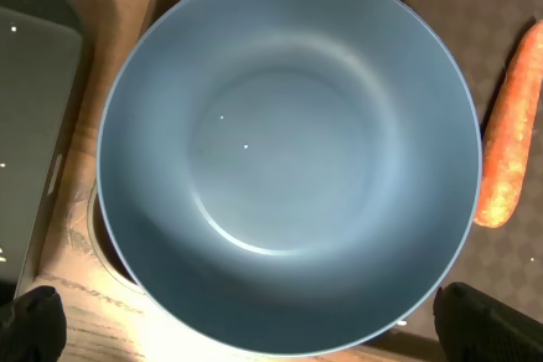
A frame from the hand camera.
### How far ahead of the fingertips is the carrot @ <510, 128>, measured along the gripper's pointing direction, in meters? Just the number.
0.159

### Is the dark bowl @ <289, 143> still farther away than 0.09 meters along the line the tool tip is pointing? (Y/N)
Y.

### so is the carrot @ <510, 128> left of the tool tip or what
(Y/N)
N.

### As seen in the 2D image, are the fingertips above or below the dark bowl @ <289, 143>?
Below.

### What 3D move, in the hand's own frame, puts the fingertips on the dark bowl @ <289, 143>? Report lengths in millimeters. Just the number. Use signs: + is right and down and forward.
+27, +27, +162

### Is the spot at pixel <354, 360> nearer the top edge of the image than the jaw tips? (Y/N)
N.

